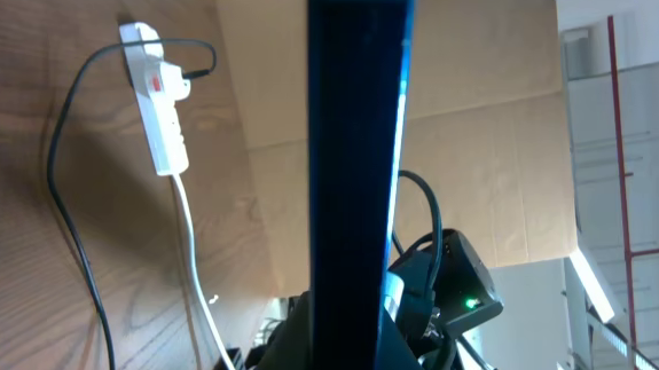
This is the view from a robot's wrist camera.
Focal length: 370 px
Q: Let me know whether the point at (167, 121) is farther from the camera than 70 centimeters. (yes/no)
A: no
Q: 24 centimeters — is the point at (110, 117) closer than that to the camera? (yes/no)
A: no
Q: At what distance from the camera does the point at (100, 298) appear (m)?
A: 0.390
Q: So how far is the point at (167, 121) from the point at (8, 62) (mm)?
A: 215
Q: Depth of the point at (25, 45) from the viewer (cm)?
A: 35.1
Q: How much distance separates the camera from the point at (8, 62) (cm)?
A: 33.0
